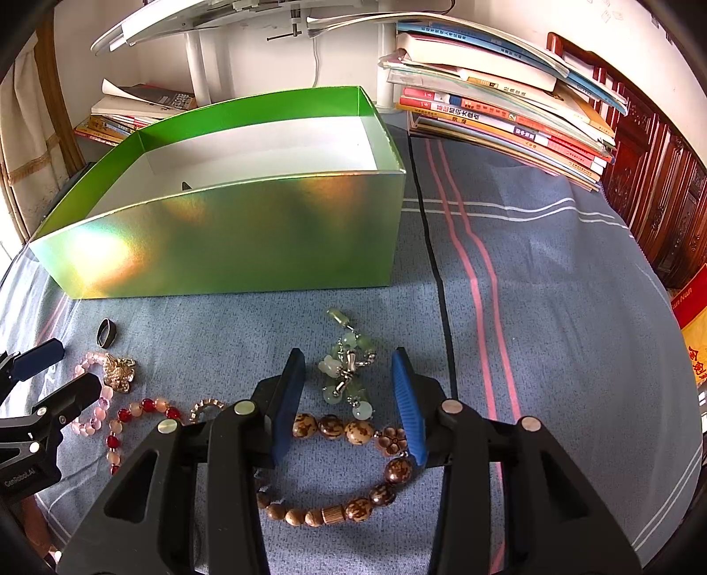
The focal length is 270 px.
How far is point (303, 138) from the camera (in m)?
0.266
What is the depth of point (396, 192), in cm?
10.7
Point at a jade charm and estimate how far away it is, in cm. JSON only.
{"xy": [354, 352], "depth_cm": 13.0}
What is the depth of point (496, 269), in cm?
16.0
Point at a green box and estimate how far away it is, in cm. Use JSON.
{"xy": [295, 178], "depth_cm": 9.9}
